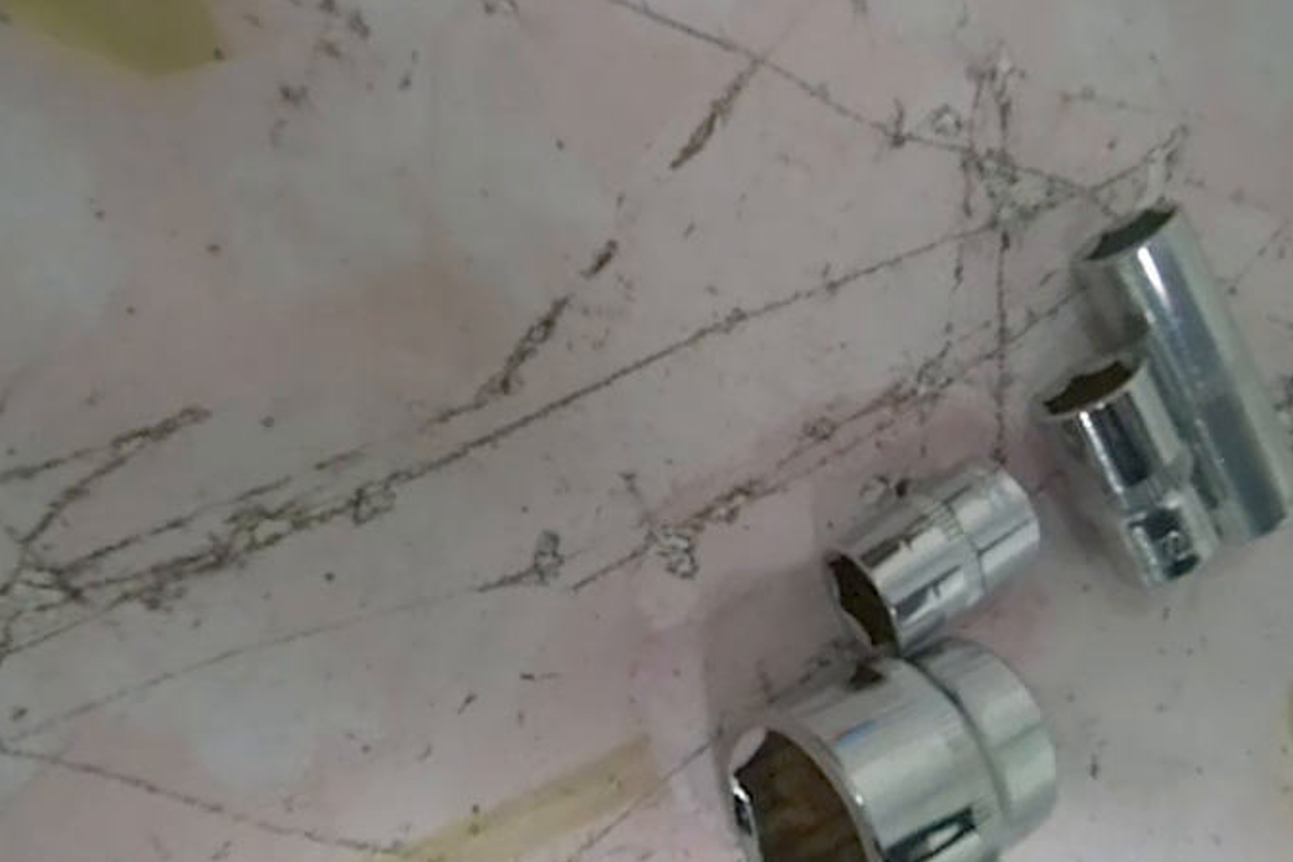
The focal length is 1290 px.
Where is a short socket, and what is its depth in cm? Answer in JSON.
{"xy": [941, 548], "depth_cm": 17.0}
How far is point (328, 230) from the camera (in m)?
0.152
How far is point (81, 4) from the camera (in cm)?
14.1
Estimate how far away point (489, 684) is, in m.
0.162
